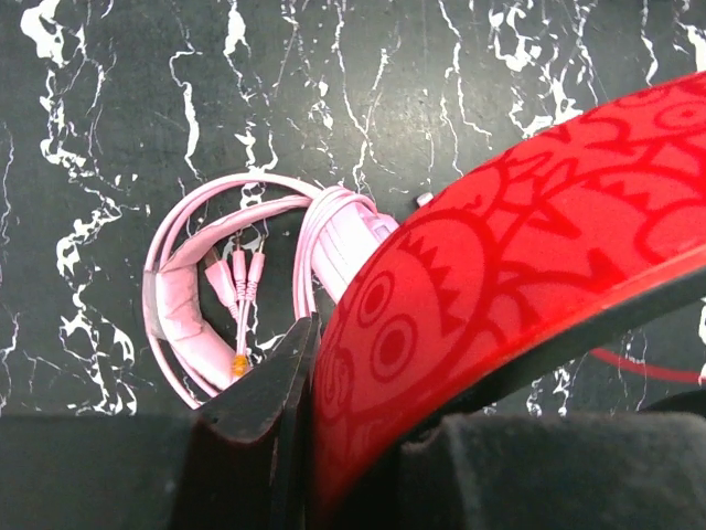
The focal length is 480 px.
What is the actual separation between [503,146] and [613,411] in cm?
22.3

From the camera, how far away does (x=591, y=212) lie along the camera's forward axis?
54 mm

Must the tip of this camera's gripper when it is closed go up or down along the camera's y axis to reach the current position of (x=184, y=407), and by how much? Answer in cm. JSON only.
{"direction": "down", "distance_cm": 8.9}

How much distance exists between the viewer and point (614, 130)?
63 millimetres

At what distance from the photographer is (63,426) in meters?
0.033

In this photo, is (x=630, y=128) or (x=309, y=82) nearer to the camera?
(x=630, y=128)

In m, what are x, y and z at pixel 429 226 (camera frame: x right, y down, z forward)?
(0.012, -0.006, 0.076)

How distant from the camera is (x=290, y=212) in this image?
335 millimetres

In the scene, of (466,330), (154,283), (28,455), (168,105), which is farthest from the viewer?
(168,105)

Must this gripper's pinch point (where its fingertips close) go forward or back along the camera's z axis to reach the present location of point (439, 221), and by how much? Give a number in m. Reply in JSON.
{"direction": "back", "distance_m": 0.074}

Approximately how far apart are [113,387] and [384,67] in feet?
0.990

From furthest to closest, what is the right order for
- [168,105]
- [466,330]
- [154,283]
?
[168,105] > [154,283] > [466,330]

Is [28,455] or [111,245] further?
[111,245]

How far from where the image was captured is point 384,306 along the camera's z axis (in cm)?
7.2

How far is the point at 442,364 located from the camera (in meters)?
0.056

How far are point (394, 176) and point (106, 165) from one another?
19.9cm

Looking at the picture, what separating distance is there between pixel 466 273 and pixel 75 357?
364 millimetres

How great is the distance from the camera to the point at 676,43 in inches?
12.94

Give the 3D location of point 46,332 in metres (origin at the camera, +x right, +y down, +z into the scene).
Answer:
(-0.224, 0.050, 0.341)

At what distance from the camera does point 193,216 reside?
1.088 feet

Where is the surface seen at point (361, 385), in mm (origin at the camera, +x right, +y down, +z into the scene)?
(1, 17, 68)

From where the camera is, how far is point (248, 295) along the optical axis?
1.072ft

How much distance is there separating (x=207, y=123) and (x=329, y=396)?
28.8 cm

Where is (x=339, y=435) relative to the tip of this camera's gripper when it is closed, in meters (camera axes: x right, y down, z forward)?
(0.004, 0.006, -0.080)

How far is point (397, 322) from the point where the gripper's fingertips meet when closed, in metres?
0.084

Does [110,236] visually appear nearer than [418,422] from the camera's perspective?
No

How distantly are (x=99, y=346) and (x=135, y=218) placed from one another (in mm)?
99
